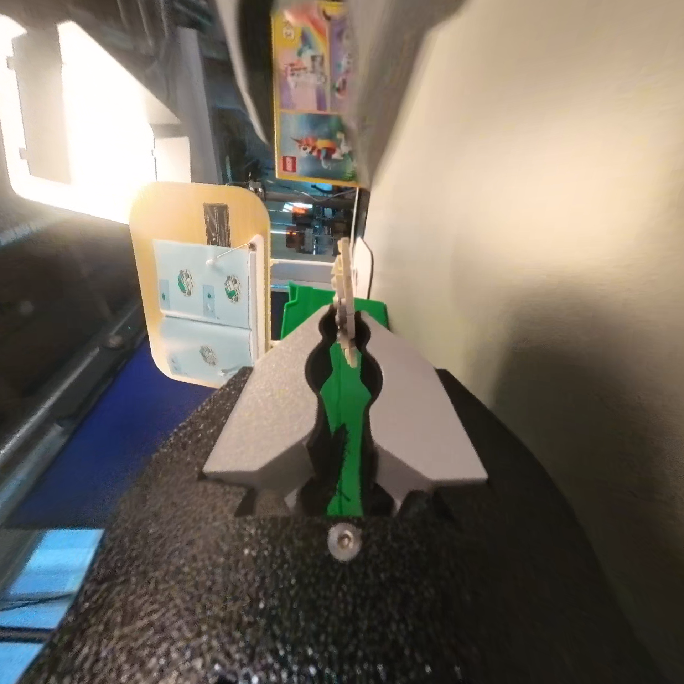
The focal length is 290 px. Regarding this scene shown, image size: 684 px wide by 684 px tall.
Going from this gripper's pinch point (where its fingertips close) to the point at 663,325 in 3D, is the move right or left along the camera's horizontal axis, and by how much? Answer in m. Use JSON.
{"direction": "right", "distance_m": 0.071}

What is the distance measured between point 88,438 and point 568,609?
1747 mm

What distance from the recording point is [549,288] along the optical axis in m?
0.094

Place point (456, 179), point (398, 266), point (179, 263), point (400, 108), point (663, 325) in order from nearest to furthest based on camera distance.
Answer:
point (663, 325), point (400, 108), point (456, 179), point (398, 266), point (179, 263)

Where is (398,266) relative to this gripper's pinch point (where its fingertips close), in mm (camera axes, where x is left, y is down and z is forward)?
(-52, -54, 113)

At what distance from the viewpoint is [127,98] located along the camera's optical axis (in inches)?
19.74

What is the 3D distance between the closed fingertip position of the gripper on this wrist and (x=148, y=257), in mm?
467

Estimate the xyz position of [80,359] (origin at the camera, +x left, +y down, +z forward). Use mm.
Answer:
(2334, 160, 2560)

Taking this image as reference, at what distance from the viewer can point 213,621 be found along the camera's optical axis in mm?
41

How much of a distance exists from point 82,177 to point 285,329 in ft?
1.280

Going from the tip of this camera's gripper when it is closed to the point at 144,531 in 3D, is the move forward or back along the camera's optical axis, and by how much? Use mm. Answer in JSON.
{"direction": "back", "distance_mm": 98}

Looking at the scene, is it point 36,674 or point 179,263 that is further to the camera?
point 179,263

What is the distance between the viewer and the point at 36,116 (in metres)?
0.365

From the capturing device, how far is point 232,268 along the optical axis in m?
0.446

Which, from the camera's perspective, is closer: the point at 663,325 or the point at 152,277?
the point at 663,325

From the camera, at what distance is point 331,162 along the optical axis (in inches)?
17.00

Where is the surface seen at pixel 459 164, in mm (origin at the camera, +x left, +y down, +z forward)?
(-66, -100, 161)

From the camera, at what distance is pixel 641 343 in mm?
67

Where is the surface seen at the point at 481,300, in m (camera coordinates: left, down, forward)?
(-0.064, -0.019, 0.132)

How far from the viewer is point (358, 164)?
0.106 meters

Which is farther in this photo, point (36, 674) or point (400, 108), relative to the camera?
point (400, 108)

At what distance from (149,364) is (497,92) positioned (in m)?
1.921

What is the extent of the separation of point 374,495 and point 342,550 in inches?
5.74

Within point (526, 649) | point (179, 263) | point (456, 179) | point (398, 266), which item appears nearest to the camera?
point (526, 649)

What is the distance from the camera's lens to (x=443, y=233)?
0.175 meters

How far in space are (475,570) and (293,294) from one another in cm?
28.3

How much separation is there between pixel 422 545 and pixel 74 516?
1.553 metres
